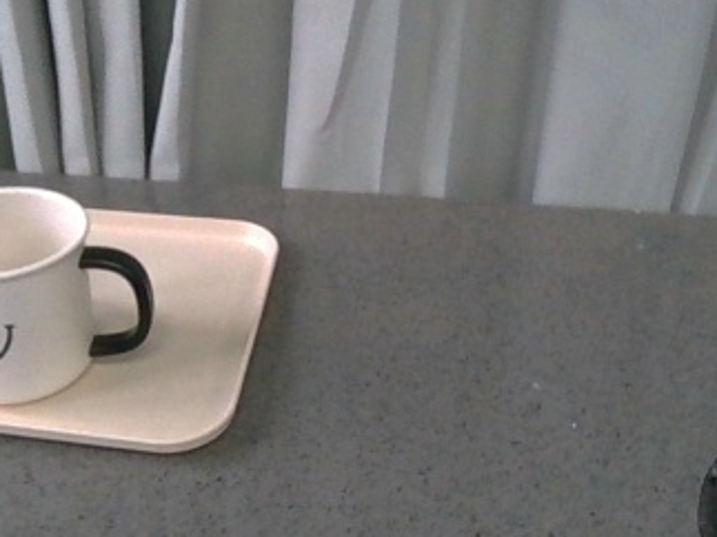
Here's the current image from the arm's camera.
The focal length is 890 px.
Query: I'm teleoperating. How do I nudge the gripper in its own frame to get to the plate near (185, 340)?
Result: 5.5 centimeters to the left, 22.5 centimeters down, 36.4 centimeters forward
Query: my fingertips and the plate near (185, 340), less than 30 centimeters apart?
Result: No
